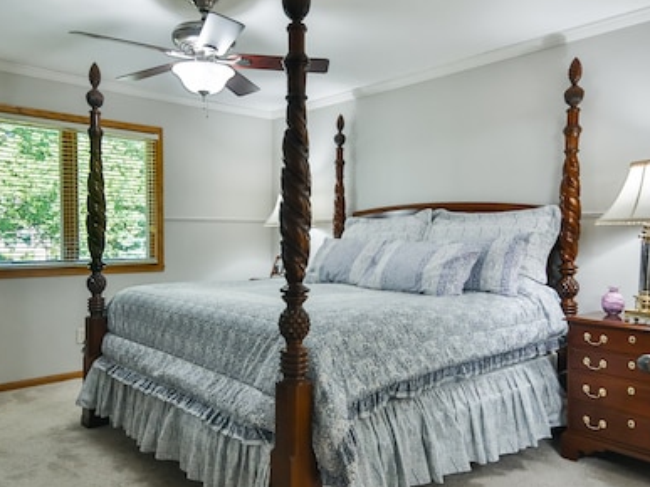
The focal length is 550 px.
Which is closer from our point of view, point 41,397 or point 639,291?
point 639,291

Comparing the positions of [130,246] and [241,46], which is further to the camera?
[130,246]

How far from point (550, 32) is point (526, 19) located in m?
0.32

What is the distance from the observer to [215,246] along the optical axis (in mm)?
5276

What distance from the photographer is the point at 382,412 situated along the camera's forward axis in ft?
7.46

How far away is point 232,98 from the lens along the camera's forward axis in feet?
16.6

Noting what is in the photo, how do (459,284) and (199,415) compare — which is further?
(459,284)

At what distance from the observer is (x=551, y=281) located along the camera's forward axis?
11.7ft

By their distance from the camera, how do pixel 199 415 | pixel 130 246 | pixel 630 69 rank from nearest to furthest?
pixel 199 415 → pixel 630 69 → pixel 130 246

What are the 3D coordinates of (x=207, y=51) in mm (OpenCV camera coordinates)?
(-609, -982, 2784)

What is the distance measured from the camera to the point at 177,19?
3.16m

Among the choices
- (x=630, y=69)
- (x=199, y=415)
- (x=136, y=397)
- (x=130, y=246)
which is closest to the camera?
(x=199, y=415)

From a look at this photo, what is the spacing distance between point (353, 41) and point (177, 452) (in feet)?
8.96

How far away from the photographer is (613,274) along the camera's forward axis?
342 centimetres

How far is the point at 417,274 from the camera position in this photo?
3.23 meters

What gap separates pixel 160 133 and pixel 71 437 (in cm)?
277

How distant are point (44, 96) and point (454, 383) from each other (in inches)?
144

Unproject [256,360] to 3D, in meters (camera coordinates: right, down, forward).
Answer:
(-0.29, 0.48, 2.19)

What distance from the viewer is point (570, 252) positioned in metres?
3.39

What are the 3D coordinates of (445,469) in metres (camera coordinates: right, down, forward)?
(0.54, 1.02, 2.48)

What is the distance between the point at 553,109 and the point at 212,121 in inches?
118

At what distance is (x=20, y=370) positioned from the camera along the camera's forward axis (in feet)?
13.1

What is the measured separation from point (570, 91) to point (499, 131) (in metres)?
0.60
